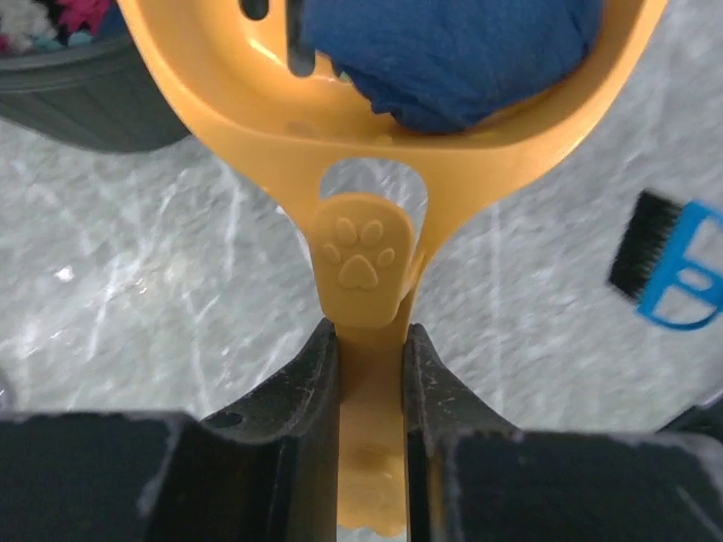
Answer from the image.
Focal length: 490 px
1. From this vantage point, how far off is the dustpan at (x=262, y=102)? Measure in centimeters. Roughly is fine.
11 centimeters
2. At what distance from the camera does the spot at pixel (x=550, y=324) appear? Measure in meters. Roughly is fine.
0.52 meters
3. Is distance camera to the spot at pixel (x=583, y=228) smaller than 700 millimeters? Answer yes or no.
Yes
